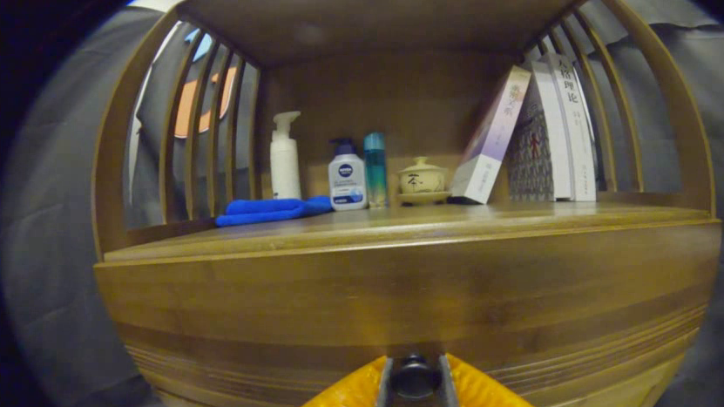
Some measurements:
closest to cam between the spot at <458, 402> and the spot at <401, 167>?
spot at <458, 402>

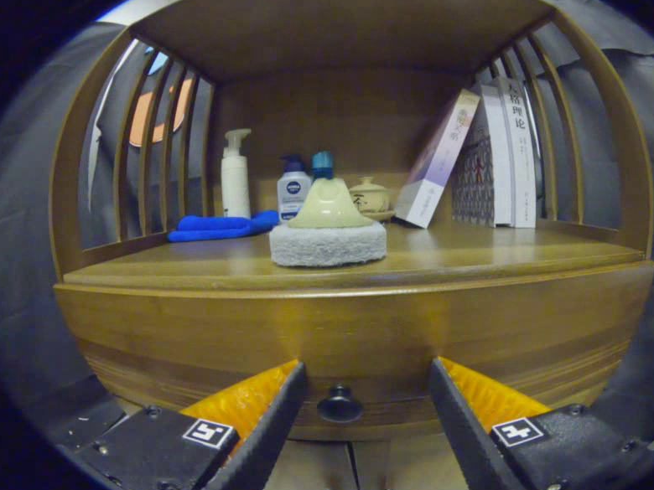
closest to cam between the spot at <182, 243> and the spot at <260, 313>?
spot at <260, 313>

